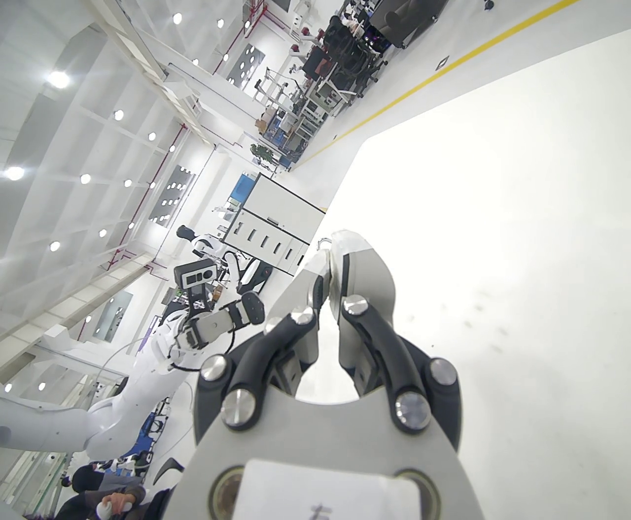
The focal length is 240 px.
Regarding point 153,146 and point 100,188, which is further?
point 153,146

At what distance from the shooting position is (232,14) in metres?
5.188

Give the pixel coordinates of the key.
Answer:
(321, 241)

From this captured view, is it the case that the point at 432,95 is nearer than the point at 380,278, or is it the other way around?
the point at 380,278

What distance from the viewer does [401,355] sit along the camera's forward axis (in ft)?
0.231

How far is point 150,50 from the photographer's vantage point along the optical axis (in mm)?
3599

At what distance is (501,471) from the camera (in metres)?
0.139

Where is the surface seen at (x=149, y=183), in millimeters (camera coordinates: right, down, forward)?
(-4291, -1648, 5790)

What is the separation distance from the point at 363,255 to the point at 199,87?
6518 mm

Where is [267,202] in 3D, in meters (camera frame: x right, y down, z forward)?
(-0.580, -0.547, 2.799)

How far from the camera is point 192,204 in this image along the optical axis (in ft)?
20.374

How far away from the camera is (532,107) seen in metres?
0.240

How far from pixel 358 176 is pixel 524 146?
0.399 metres

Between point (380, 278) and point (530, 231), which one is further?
point (530, 231)

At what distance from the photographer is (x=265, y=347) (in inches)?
2.91

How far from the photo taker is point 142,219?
19.120 ft

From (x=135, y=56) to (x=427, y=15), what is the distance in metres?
4.480

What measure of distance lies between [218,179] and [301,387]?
22.492ft
